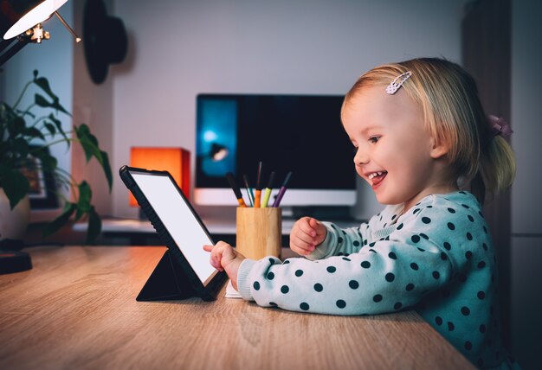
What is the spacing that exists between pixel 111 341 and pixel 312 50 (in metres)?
1.92

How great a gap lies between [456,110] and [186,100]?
5.36 feet

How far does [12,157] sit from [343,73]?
1558 millimetres

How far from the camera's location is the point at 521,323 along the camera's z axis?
165 cm

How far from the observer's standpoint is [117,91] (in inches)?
82.3

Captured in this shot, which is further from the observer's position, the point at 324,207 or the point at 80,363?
the point at 324,207

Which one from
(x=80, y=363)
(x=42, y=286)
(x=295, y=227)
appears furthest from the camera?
(x=295, y=227)

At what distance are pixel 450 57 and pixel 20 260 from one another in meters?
2.03

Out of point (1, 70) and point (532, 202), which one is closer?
point (1, 70)

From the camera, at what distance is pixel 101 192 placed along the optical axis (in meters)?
2.00

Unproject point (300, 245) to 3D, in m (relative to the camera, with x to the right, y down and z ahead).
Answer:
(0.05, 0.11, 0.77)

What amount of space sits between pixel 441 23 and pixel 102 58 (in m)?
1.66

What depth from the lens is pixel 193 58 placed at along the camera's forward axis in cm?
208

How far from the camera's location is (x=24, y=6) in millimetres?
1294

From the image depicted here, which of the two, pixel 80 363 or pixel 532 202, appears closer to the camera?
pixel 80 363

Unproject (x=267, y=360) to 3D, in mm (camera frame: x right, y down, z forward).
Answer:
(-3, 150, 352)

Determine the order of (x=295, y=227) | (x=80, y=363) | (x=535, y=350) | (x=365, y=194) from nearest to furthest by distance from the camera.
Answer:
(x=80, y=363) → (x=295, y=227) → (x=535, y=350) → (x=365, y=194)

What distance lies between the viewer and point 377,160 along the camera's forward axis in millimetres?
673

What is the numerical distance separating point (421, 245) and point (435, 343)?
6.0 inches

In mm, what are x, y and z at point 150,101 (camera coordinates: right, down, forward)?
(-614, -425, 2088)

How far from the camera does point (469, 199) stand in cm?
64

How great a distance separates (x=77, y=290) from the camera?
0.59 metres

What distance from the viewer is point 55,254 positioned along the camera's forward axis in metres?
0.90
